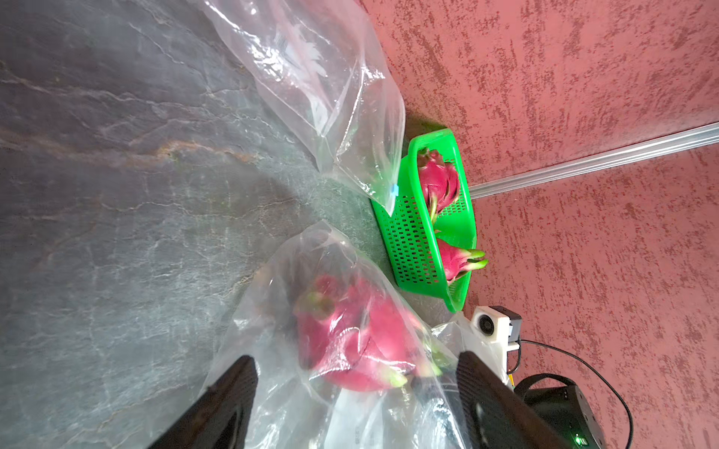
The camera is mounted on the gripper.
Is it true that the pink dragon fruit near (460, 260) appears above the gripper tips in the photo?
Yes.
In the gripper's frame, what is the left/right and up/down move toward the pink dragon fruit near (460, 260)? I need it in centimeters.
You'd move 18.0 centimeters right and 16.4 centimeters down.
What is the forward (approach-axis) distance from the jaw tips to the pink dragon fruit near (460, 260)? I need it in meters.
About 0.299 meters.
